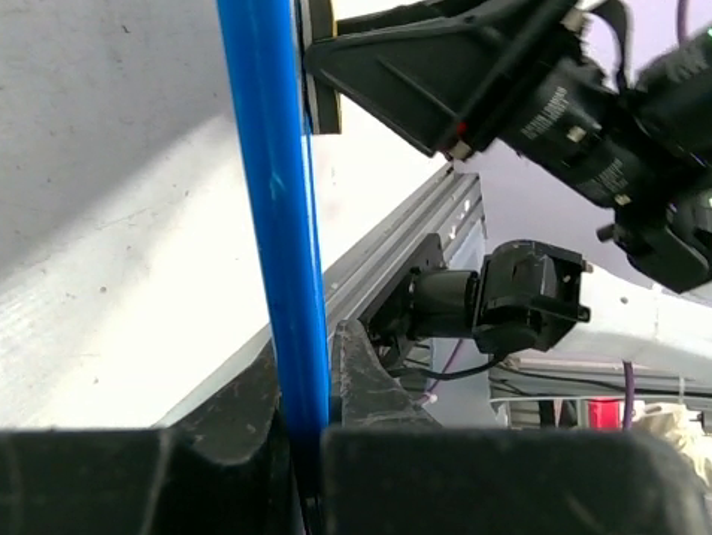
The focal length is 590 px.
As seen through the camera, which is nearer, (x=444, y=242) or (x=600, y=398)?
(x=444, y=242)

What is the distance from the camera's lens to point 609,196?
34.6 cm

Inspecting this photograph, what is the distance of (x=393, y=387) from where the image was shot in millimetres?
98

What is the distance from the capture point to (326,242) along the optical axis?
0.42 meters

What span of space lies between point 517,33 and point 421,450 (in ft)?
0.91

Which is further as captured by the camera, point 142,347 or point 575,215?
point 575,215

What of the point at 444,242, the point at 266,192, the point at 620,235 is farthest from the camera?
the point at 444,242

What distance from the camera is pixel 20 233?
0.21 m

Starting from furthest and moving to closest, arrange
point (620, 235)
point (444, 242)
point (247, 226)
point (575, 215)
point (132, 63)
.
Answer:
point (575, 215)
point (444, 242)
point (620, 235)
point (247, 226)
point (132, 63)

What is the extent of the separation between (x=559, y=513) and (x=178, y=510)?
2.7 cm

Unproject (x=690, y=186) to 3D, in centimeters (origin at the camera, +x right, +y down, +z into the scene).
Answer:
(19.0, -4.6, 33.3)

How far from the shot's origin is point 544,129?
1.025ft

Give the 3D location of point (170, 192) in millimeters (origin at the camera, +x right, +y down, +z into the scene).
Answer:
(-89, -36, 280)

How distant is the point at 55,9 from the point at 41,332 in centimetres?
12.5

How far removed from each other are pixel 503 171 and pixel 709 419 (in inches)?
16.29

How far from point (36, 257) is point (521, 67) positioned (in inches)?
9.02

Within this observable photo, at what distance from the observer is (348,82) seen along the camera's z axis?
0.29 meters

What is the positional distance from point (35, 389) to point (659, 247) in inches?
13.03

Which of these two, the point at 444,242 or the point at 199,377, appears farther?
the point at 444,242

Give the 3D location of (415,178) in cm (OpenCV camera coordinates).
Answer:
(5.9, -8.9, 58.5)

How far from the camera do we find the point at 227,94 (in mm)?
320

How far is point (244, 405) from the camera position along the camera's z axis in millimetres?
89

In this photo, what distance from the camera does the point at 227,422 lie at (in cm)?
8.2
